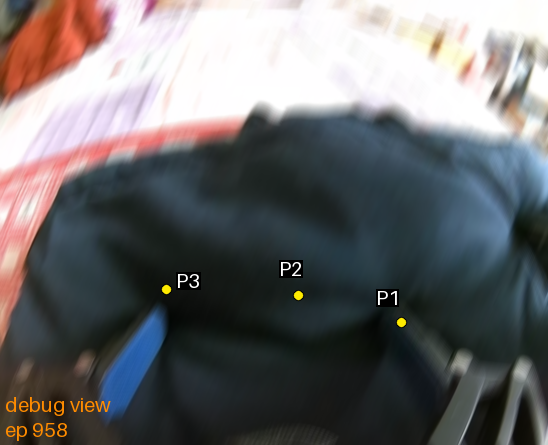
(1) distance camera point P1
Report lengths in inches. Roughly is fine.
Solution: 3
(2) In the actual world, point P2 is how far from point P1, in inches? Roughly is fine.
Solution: 2
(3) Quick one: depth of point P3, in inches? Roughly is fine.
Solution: 4
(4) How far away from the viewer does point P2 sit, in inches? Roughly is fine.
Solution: 4
